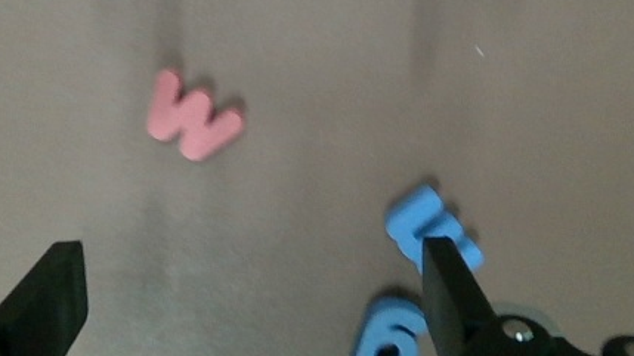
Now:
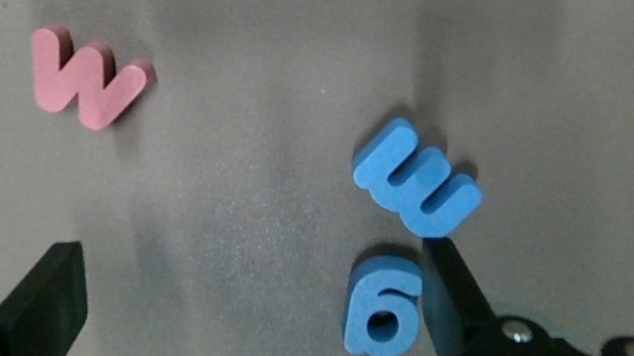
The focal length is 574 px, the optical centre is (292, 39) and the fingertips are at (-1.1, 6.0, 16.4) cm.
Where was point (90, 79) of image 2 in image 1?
[196, 117]
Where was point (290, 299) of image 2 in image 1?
[308, 326]
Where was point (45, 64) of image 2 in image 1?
[162, 98]
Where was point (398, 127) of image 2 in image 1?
[426, 192]
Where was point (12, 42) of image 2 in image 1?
[135, 75]
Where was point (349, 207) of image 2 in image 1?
[375, 252]
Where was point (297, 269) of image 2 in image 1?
[322, 300]
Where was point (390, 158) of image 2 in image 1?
[417, 216]
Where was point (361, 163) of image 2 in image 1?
[393, 217]
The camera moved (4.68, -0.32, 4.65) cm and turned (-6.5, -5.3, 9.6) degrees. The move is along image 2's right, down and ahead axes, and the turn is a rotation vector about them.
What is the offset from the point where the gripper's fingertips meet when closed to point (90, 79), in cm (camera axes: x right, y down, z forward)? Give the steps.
Match in image 1: (196, 117)
Lens distortion: small
Corrected for the turn = (196, 117) rotated by (6.5, 5.3, -9.6) degrees = (259, 61)
Parallax in x = 259 − 90 = 169 px
Pixels from centre = 259 − 292 = -33 px
Depth = (focal length × move right − pixels from centre × move ahead) ÷ parallax = (574 × 4.68 − (-33) × 4.65) ÷ 169 = (2686.32 − (-153.45)) ÷ 169 = 2839.77 ÷ 169 = 16.8 cm
Right of the camera = (x − centre x) × depth ÷ focal length = (90 − 292) × 16.8 ÷ 574 = -5.9 cm
Down from the camera = (y − centre y) × depth ÷ focal length = (79 − 39) × 16.8 ÷ 574 = 1.2 cm
From the fingertips = (right, down, depth) − fingertips = (-5.9, 1.2, 16.8) − (-1.1, 6.0, 16.4) = (-4.8, -4.8, 0.4) cm
Is that point where the fingertips would close? no
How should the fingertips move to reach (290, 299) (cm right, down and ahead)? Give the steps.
Match in image 1: (308, 326)
Lens distortion: small
Corrected for the turn = (308, 326) rotated by (6.5, 5.3, -9.6) degrees = (400, 241)
Parallax in x = 400 − 290 = 110 px
Pixels from centre = 400 − 292 = 108 px
Depth = (focal length × move right − pixels from centre × move ahead) ÷ parallax = (574 × 4.68 − 108 × 4.65) ÷ 110 = (2686.32 − 502.2) ÷ 110 = 2184.12 ÷ 110 = 19.9 cm
Right of the camera = (x − centre x) × depth ÷ focal length = (290 − 292) × 19.9 ÷ 574 = -0.1 cm
Down from the camera = (y − centre y) × depth ÷ focal length = (299 − 39) × 19.9 ÷ 574 = 9.0 cm
From the fingertips = (right, down, depth) − fingertips = (-0.1, 9.0, 19.9) − (-1.1, 6.0, 16.4) = (1.0, 3.0, 3.5) cm
Is that point where the fingertips would close? no
